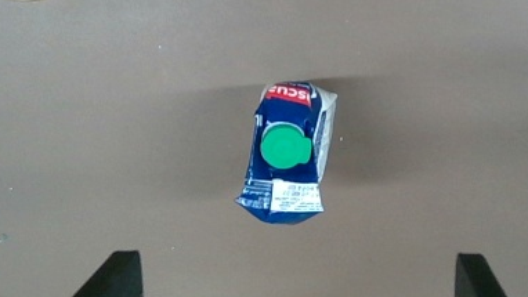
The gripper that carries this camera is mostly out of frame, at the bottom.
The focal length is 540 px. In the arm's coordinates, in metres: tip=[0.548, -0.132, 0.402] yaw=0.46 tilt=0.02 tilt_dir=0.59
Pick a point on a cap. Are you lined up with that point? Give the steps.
Cap: pixel (286, 147)
Spot straight below the gripper: (310, 143)
Gap right in the picture ≈ -0.018 m
Gap up in the picture ≈ -0.002 m
Picture right, in the arm's axes = (cos(yaw), sin(yaw)) = (cos(0.46), sin(0.46)) = (0.896, 0.444)
Picture up, in the arm's axes = (-sin(yaw), cos(yaw)) = (-0.444, 0.896)
Move = gap right * picture right + gap up * picture up = -0.018 * (0.896, 0.444) + (-0.002) * (-0.444, 0.896) = (-0.015, -0.010) m
Target = tip + move = (0.548, -0.132) + (-0.015, -0.010) = (0.533, -0.142) m
Length of the move = sqrt((-0.015)^2 + (-0.010)^2) = 0.018 m
Lined up (within 0.02 m)? 0.018 < 0.02, so yes
